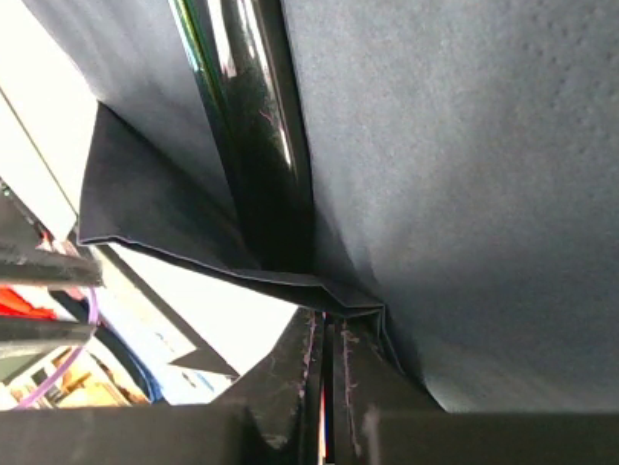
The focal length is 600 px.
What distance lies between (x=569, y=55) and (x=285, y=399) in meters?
0.057

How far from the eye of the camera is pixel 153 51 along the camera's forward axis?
0.141 m

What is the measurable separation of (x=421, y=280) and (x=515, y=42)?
2.25 inches

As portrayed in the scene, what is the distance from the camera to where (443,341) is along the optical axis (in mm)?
122

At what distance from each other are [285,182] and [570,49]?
0.071 meters

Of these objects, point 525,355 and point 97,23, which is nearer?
point 525,355

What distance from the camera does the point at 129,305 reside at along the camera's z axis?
50.1 centimetres

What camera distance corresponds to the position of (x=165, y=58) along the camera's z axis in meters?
0.138

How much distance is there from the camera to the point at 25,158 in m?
0.424

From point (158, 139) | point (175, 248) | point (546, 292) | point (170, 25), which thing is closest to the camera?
point (546, 292)

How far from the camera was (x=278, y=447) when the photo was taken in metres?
0.042

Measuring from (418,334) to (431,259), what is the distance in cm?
2.9

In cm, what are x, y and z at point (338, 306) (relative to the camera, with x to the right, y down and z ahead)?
(0.6, 1.6, 12.9)

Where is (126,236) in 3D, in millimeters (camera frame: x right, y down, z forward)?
(-44, 1, 146)

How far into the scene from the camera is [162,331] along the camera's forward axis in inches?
17.57

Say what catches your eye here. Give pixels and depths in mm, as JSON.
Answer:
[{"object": "utensils", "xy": [254, 80], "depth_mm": 107}, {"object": "napkin", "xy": [555, 110], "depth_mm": 66}]

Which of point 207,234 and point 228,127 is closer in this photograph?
point 228,127

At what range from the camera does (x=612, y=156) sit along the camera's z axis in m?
0.064
